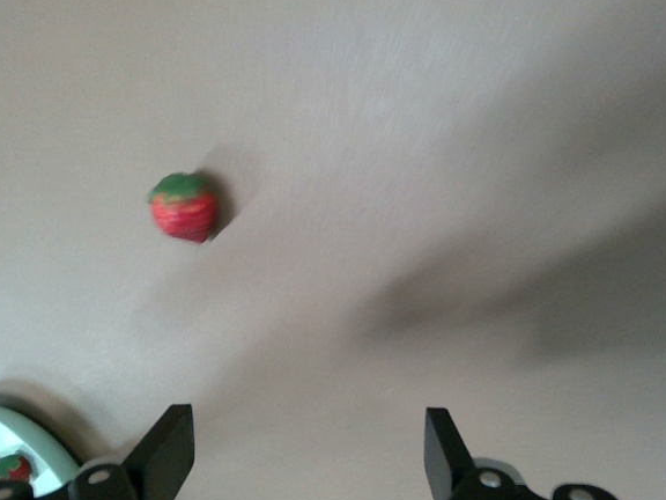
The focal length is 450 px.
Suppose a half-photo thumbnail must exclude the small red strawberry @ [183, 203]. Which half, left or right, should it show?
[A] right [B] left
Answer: A
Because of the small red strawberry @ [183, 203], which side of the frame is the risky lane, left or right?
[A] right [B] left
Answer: B
